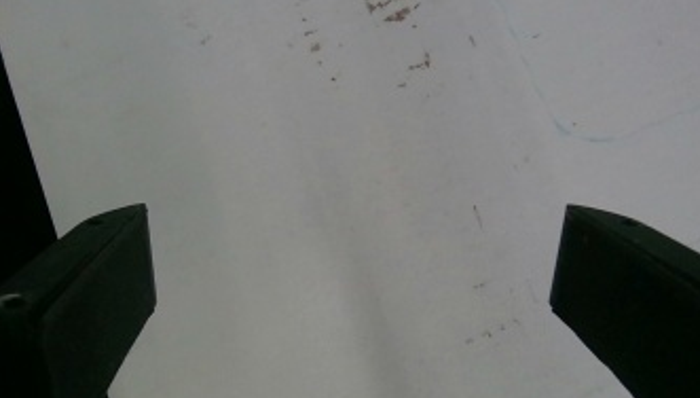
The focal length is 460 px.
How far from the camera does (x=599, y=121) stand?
28.5 cm

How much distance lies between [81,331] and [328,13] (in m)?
0.253

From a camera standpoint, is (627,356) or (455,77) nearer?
(627,356)

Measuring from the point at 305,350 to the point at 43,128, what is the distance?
0.206 meters

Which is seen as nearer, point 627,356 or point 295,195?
point 627,356

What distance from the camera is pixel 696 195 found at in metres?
0.284

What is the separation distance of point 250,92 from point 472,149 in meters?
0.136

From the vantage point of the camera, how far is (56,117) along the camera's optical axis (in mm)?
264

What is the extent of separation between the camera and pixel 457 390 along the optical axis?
0.867ft

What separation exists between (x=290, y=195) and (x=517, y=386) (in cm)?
16.7

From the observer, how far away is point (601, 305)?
90mm

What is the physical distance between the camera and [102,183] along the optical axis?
26.2cm

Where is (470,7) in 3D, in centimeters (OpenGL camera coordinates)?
(7.3, 11.7, -28.6)

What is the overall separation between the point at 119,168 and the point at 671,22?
34.4cm

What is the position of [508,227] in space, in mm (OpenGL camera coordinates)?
(91, -17, -275)

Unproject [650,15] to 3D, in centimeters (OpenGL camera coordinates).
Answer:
(18.1, 11.1, -29.3)

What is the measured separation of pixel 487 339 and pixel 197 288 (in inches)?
6.63

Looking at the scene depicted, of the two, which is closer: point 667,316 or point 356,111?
point 667,316

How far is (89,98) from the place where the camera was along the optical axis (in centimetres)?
26.6

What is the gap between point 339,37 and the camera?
279mm

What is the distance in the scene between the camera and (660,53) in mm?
291
